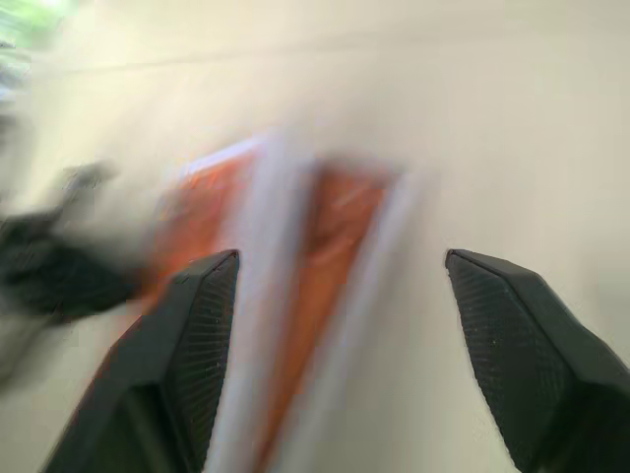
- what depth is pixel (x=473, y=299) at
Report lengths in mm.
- 88 millimetres
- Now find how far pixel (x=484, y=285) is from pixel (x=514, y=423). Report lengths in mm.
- 27 millimetres
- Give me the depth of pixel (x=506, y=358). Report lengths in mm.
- 72 millimetres
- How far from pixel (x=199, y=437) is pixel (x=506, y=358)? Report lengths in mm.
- 57 millimetres
